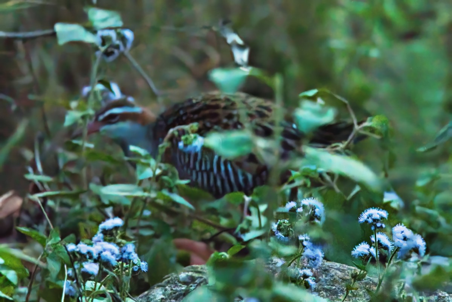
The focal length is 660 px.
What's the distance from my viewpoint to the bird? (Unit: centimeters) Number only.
66.9
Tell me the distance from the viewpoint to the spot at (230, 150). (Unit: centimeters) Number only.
48.8
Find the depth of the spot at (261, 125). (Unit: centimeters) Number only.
66.1
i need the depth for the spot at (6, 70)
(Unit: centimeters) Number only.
99.3
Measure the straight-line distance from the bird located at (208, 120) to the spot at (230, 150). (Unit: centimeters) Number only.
18.5
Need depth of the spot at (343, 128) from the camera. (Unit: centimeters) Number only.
66.1
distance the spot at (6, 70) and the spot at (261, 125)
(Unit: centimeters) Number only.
50.4
